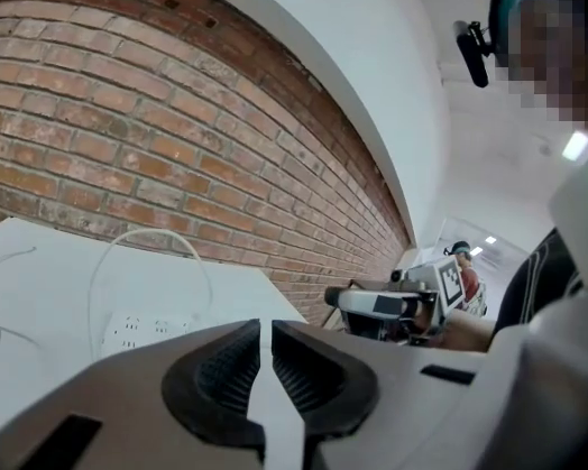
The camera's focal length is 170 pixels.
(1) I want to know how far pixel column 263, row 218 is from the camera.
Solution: 0.566 metres.
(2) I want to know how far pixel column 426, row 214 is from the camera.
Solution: 1.898 metres.
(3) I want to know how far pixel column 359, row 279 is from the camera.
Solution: 1.475 metres.
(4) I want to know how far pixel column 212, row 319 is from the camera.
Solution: 0.292 metres.
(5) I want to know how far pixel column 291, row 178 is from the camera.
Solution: 0.576 metres.
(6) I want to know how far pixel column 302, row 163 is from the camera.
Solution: 0.580 metres.
